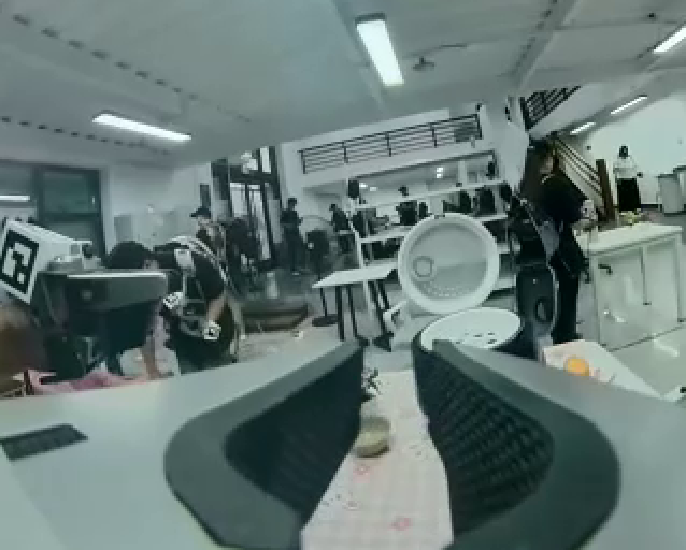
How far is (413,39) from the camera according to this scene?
2.461 metres

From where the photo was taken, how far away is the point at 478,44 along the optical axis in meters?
2.178

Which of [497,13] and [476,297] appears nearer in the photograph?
[476,297]

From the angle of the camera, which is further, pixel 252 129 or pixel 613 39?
pixel 252 129

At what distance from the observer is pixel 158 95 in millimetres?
2840

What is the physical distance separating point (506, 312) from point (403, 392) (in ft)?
1.255

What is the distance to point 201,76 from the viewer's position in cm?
268.7

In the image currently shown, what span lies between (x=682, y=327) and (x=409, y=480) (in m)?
2.679

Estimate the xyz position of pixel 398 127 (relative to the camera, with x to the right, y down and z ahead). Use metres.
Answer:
(0.725, -1.978, 4.016)

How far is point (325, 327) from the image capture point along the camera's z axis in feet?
13.346

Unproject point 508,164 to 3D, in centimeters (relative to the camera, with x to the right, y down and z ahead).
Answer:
(205.6, -131.9, 351.2)

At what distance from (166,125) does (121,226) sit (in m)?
1.674

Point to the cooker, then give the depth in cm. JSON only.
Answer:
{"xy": [476, 331], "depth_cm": 76.2}

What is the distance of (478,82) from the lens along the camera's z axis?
3.476 m

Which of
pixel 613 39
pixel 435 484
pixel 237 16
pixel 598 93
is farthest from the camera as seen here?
pixel 598 93

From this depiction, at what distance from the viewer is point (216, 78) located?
9.113 feet

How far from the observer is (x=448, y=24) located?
219.5 cm

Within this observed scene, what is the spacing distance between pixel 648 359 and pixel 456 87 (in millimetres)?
3715
